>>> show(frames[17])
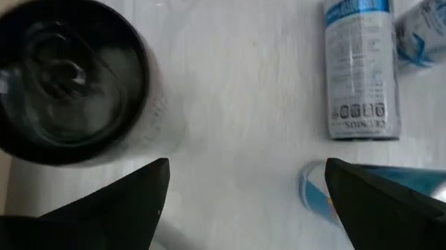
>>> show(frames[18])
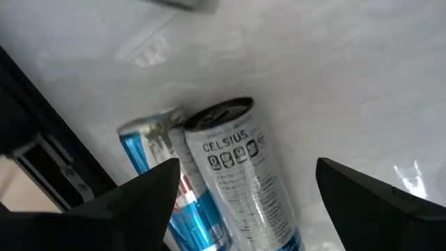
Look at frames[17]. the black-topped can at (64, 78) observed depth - 8.0 centimetres
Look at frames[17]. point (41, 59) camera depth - 7.8 centimetres
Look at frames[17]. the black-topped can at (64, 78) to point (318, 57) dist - 23.7 centimetres
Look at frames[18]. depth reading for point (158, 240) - 8.2 centimetres
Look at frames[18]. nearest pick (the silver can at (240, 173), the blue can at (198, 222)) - the silver can
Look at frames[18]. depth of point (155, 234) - 7.9 centimetres
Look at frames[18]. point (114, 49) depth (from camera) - 18.6 centimetres
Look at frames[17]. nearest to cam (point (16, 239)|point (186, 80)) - point (16, 239)
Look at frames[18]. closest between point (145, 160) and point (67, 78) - point (145, 160)
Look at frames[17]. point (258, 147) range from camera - 23.7 centimetres
